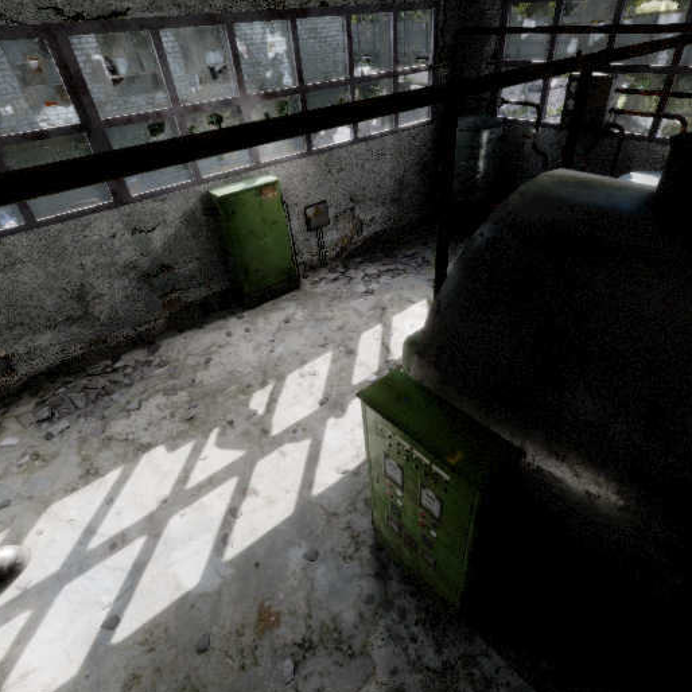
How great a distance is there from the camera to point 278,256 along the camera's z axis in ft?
31.9

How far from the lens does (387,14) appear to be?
1541cm

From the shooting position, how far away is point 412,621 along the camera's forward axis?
4417 millimetres

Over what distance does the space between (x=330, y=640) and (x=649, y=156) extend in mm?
10593

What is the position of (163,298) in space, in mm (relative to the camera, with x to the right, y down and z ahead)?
(-3652, -940, 8990)

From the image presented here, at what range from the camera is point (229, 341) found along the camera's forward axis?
888cm

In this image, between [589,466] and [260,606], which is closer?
[589,466]

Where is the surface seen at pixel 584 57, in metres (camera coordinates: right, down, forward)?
(2.40, -2.88, 4.30)

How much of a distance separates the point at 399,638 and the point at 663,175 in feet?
15.8

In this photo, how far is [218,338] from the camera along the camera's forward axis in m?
9.00

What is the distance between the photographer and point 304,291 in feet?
33.6

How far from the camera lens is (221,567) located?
5122 mm

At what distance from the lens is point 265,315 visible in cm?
955

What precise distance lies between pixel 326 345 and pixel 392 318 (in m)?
1.57

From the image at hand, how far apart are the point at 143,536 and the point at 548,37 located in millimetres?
48859

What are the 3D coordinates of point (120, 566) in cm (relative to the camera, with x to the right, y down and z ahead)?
(-272, 268, 528)

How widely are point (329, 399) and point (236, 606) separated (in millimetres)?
3349

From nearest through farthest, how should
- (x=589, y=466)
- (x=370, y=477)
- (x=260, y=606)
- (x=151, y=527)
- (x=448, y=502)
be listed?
1. (x=589, y=466)
2. (x=448, y=502)
3. (x=370, y=477)
4. (x=260, y=606)
5. (x=151, y=527)

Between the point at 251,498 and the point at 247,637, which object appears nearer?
the point at 247,637

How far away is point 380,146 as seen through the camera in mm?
10771

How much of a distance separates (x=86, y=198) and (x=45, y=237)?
1218cm

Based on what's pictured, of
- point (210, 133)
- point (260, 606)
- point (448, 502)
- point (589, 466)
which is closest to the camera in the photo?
point (210, 133)
